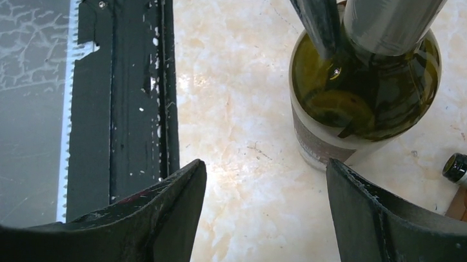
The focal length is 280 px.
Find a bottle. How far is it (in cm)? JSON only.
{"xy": [363, 91], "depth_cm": 12.1}
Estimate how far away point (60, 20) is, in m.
0.39
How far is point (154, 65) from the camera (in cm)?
36.2
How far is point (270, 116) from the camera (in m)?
0.33
